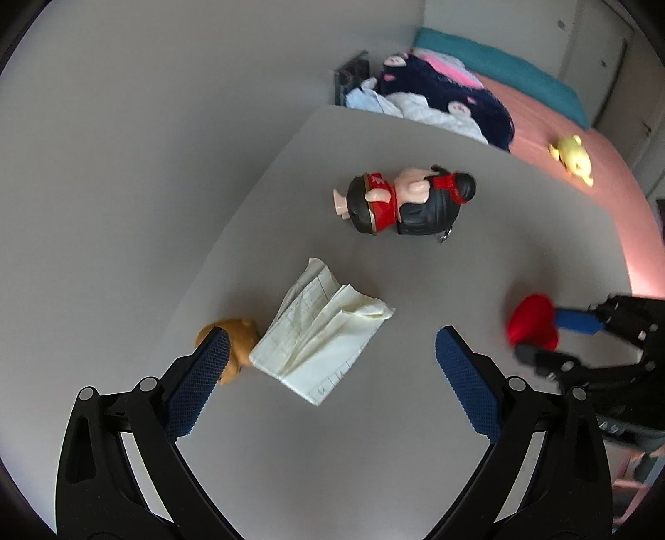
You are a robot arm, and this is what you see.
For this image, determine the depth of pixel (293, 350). The z-distance from the camera to pixel (293, 350) is 134 millimeters.
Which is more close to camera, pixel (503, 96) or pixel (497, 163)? Of pixel (503, 96) and pixel (497, 163), the shallower in depth is pixel (497, 163).
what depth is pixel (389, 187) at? From the viewpoint of this photo, pixel (389, 187) is 163 millimeters away.
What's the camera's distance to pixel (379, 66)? The image puts pixel (379, 66) at a depth of 426 millimeters.
